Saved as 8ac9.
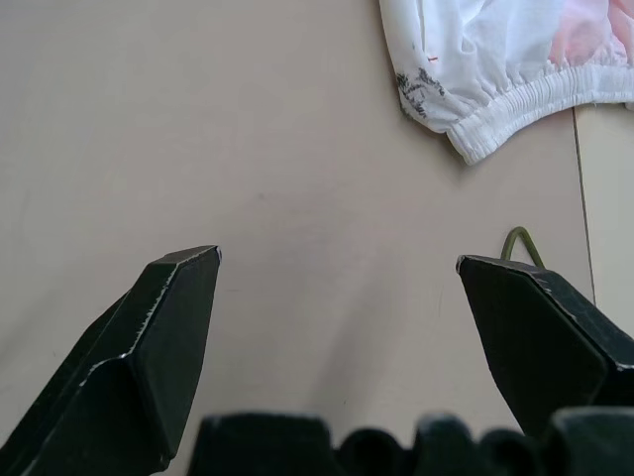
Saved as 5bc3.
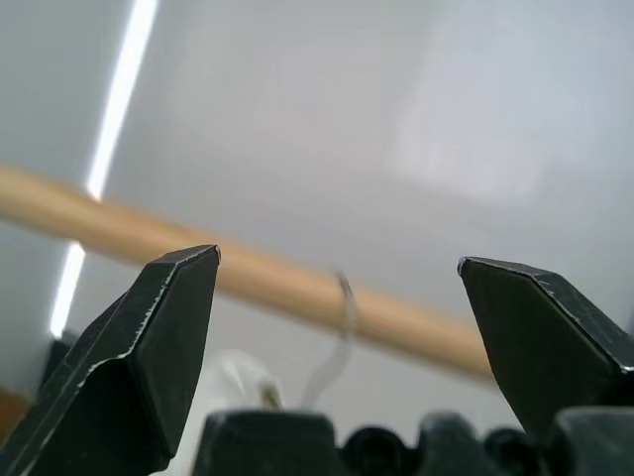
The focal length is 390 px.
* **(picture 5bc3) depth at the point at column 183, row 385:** 75 mm.
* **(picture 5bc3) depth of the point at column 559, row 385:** 69 mm.
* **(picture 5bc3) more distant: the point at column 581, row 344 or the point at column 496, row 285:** The point at column 496, row 285.
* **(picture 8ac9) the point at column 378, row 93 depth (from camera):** 212 mm.
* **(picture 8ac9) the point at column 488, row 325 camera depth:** 88 mm.
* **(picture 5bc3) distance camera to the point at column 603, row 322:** 66 mm.
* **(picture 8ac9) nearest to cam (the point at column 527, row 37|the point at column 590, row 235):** The point at column 527, row 37.
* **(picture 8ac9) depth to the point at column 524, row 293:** 73 mm.
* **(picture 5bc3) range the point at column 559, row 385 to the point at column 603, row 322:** 13 mm.
